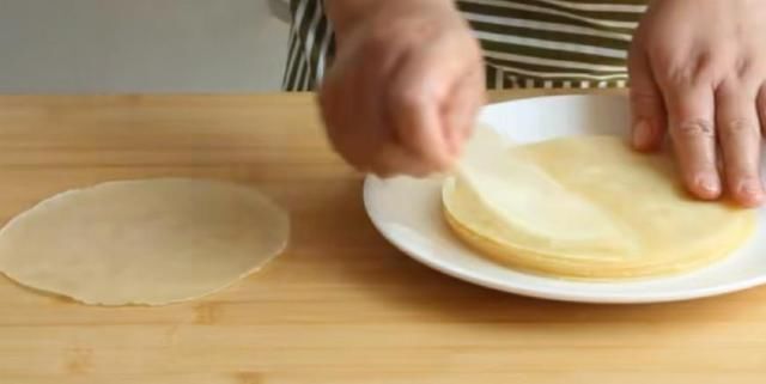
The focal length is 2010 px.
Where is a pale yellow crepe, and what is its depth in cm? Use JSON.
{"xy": [589, 211], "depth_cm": 120.6}
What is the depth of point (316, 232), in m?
1.262
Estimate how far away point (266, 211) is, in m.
1.284
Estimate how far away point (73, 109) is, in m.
1.455
